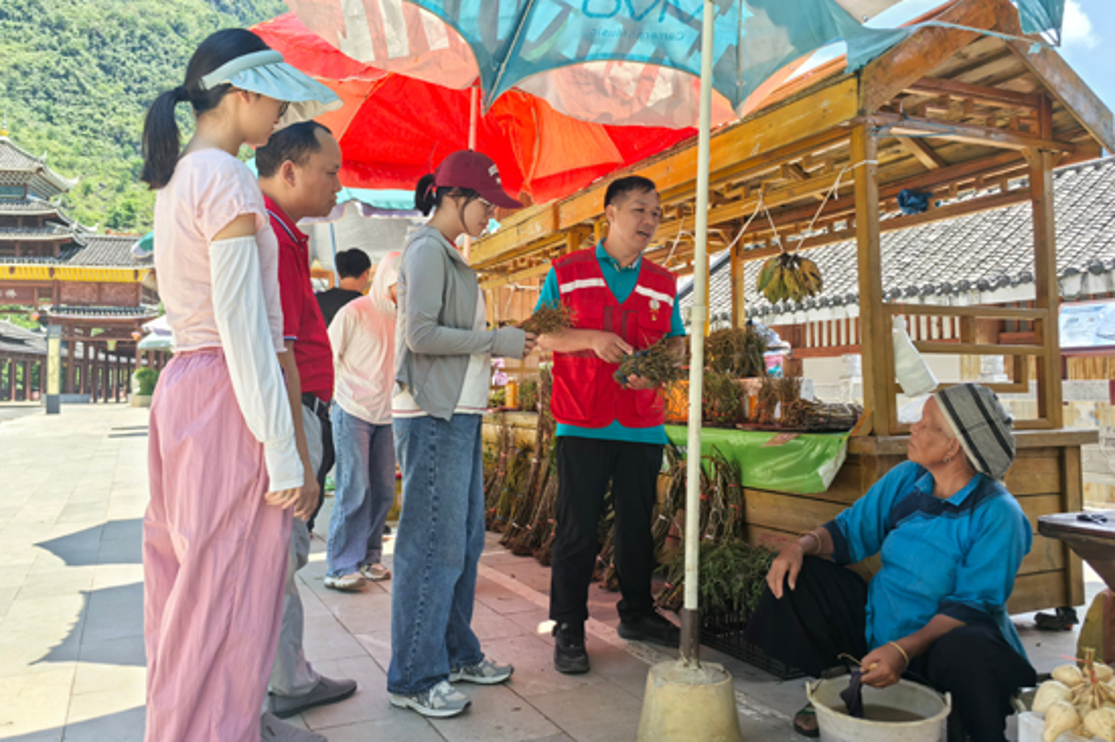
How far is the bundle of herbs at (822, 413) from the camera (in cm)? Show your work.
Opposite edges: (781, 412), (858, 419)
Physical size ≈ 35.8 cm
Apparent size = √((858 - 781)² + (419 - 412)²) = 77 px
Focal length ≈ 760 px
Distance = focal length · physical size / apparent size = 760 · 35.8 / 77 = 353.4 cm
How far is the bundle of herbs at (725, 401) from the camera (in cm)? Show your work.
Opposite edges: (722, 372), (722, 426)
Physical size ≈ 28.0 cm
Apparent size = 426 - 372 = 54 px
Distance = focal length · physical size / apparent size = 760 · 28.0 / 54 = 394.1 cm
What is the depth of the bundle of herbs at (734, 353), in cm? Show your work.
Opposite edges: (703, 349), (765, 349)
Physical size ≈ 33.8 cm
Apparent size = 765 - 703 = 62 px
Distance = focal length · physical size / apparent size = 760 · 33.8 / 62 = 414.3 cm
